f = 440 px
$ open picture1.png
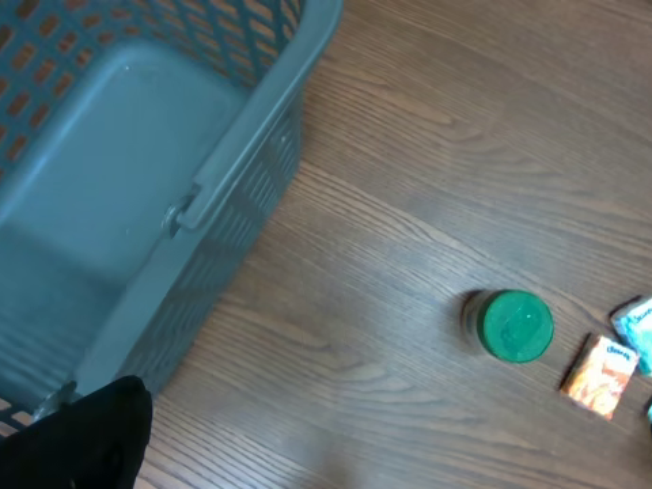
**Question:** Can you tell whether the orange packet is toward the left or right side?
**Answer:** right

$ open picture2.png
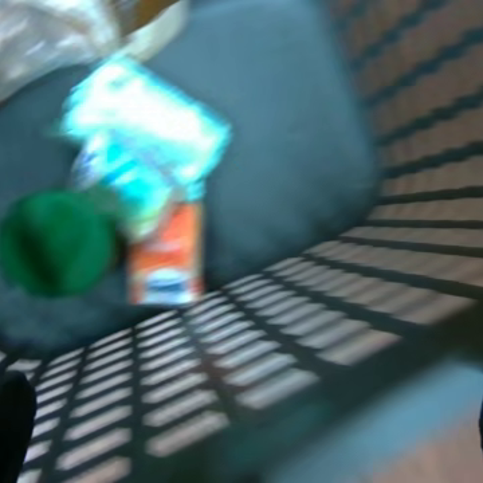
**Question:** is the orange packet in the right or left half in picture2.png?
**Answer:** left

